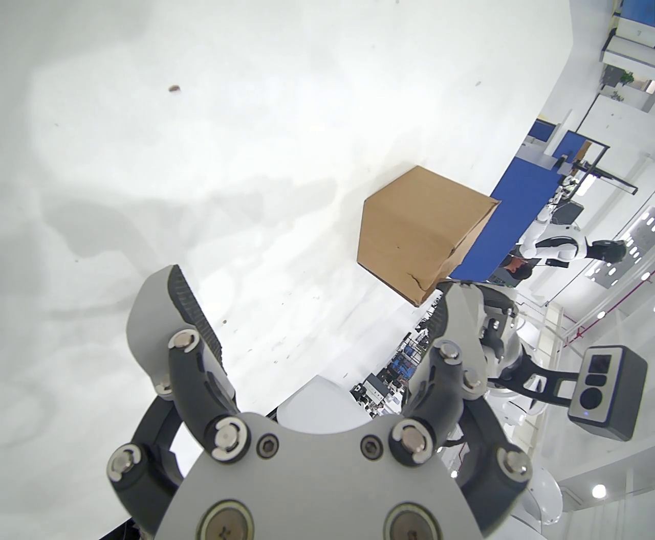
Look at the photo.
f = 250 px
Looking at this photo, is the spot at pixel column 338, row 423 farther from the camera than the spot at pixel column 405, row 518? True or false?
true
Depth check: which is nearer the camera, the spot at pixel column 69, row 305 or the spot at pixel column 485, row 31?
the spot at pixel column 69, row 305
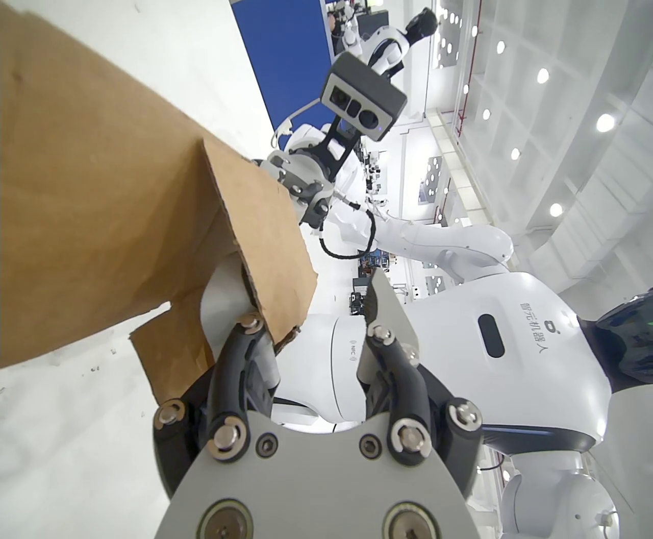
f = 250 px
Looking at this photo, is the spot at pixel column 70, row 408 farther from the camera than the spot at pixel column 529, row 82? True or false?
false
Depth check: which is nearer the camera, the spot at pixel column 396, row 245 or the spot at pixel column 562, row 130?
the spot at pixel column 396, row 245
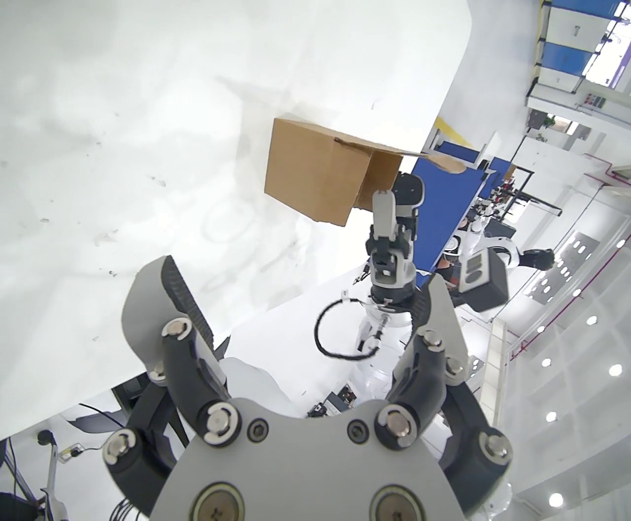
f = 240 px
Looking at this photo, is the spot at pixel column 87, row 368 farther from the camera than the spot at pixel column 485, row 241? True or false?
false
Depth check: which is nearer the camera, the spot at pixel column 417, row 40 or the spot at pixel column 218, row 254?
the spot at pixel column 218, row 254
